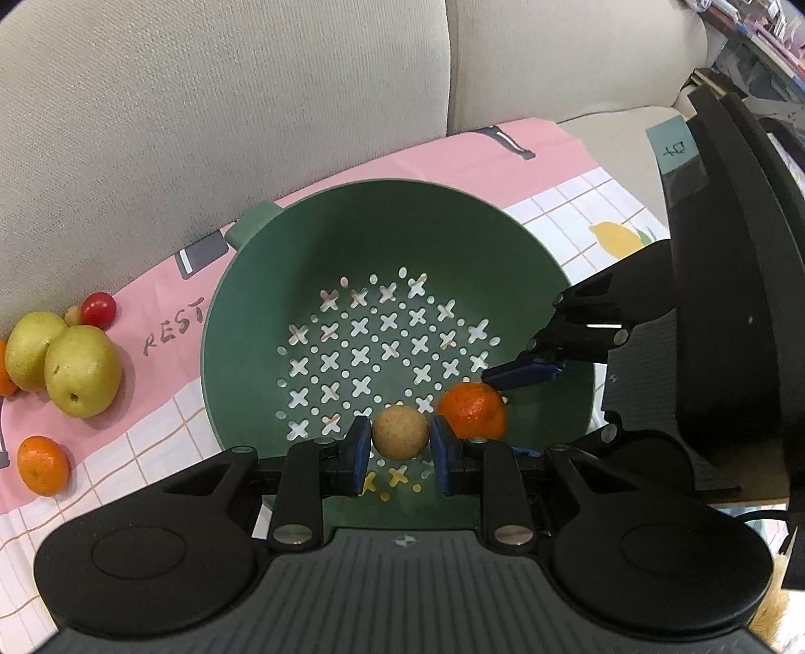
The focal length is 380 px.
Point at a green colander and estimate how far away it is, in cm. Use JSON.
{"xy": [544, 282], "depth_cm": 20.3}
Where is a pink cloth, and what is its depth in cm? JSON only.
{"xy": [369, 170], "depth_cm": 31.1}
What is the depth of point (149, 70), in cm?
15.7
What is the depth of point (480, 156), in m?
0.327
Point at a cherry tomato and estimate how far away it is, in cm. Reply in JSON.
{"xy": [98, 310], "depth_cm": 21.5}
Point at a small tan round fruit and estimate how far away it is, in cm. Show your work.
Location: (400, 433)
Endpoints: (400, 405), (400, 460)
Apparent size = 460 − 405 = 55 px
Actual size ≈ 2.2 cm
Depth = focal length × actual size / apparent size = 380 × 2.2 / 55 = 15.2 cm
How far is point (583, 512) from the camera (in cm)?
6.2
